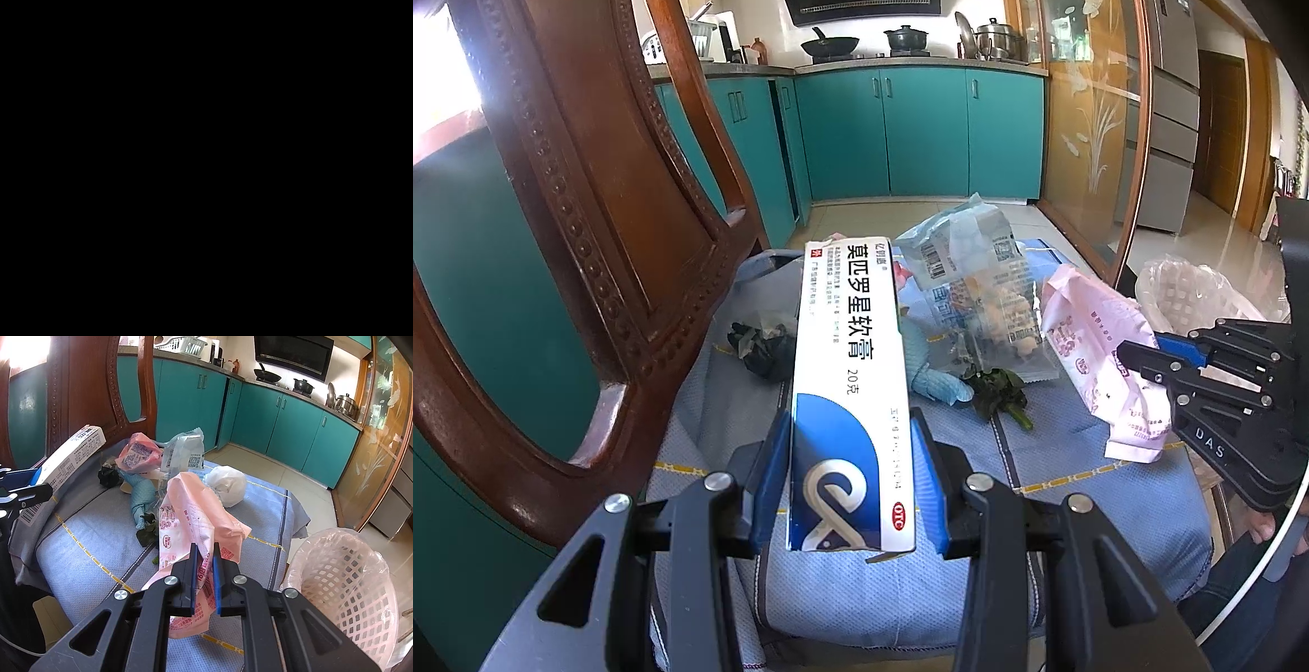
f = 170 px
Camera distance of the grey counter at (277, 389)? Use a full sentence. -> Relative to the camera, the grey counter at (277, 389) sits at a depth of 119.3 centimetres.
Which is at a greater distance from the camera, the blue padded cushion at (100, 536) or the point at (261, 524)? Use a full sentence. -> Depth comparison of the blue padded cushion at (100, 536) and the point at (261, 524): the farther is the point at (261, 524).
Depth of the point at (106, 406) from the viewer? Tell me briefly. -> The point at (106, 406) sits 26.2 centimetres from the camera.
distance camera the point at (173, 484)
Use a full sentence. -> In this image, the depth of the point at (173, 484) is roughly 13.1 centimetres.
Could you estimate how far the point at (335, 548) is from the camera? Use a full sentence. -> From the viewpoint of this photo, the point at (335, 548) is 20.2 centimetres away.
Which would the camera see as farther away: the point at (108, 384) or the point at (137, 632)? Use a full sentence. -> Of the point at (108, 384) and the point at (137, 632), the more distant from the viewpoint is the point at (108, 384).
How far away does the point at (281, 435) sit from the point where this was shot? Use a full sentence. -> From the viewpoint of this photo, the point at (281, 435) is 142.3 centimetres away.
